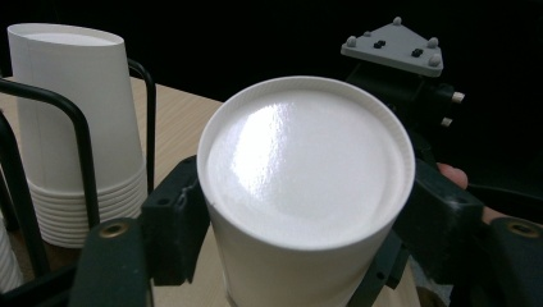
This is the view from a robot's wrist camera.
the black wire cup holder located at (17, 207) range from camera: 0.12 metres
